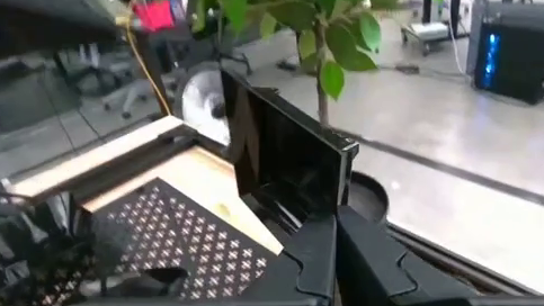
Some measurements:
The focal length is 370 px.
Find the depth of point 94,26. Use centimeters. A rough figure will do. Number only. 13
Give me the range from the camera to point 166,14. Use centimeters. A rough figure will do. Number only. 233
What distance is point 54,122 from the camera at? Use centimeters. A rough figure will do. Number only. 343
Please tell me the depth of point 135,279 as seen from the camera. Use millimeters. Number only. 244
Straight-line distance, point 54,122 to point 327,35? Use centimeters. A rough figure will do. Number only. 376
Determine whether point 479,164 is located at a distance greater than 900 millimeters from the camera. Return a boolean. True
